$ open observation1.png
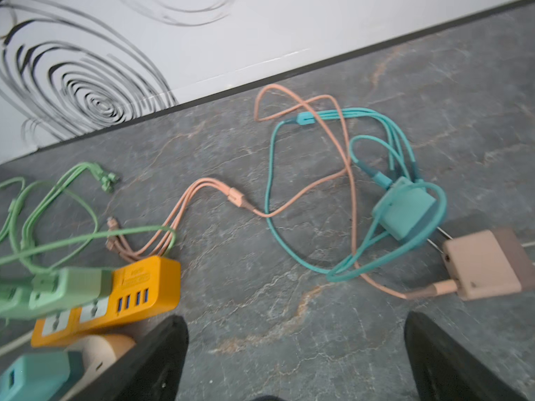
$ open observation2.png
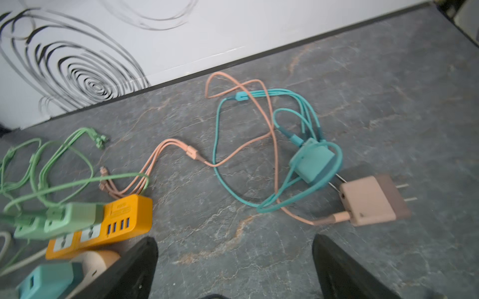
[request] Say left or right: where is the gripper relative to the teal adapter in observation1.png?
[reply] right
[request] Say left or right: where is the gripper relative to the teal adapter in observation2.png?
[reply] right
